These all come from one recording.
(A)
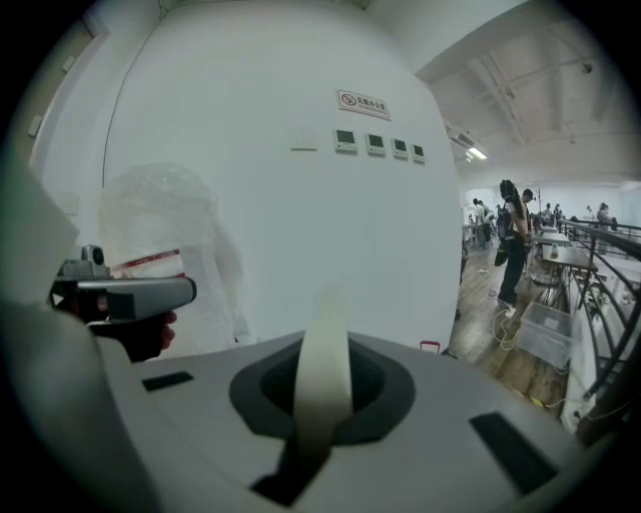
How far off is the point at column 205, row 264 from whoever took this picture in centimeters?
26.1 centimeters
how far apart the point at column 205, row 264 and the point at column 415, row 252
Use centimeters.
75.7 centimeters
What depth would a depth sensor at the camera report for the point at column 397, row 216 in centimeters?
57.6 centimeters
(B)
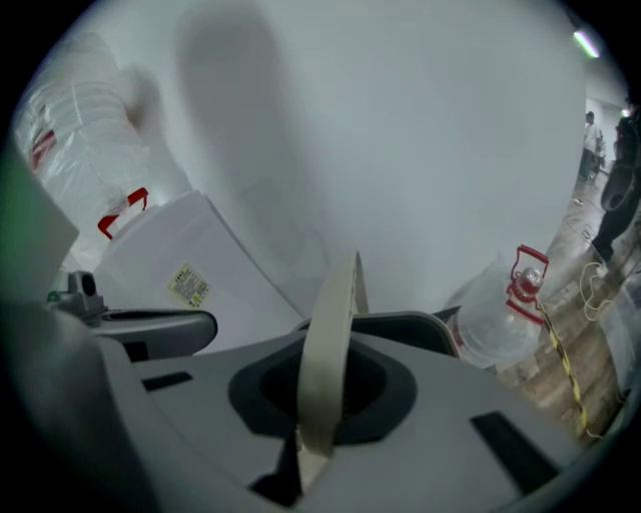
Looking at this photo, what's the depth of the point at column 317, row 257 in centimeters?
37.8 centimeters
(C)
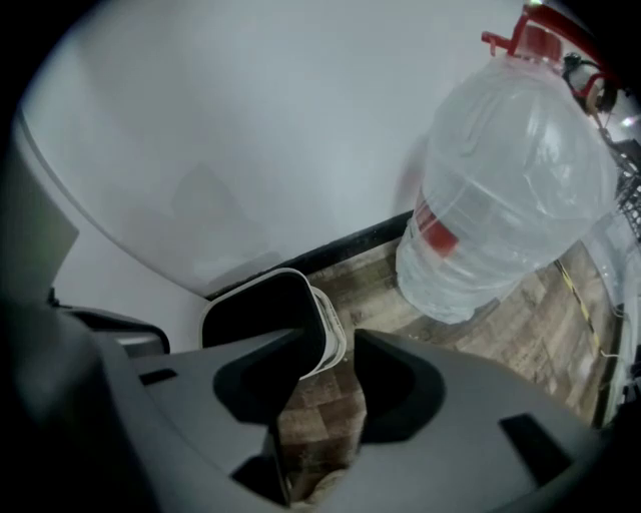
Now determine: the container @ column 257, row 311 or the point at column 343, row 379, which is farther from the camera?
The point at column 343, row 379
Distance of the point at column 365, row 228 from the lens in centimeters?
39.7 centimeters
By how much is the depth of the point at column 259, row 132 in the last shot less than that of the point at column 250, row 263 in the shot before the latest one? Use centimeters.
20.4 centimeters
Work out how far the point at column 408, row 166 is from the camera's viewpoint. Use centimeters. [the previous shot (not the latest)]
22.5 centimeters
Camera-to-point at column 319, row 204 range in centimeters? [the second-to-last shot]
28.4 centimeters
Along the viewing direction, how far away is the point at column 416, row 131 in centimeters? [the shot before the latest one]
18.3 centimeters
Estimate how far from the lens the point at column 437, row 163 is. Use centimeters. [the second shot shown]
21.2 centimeters
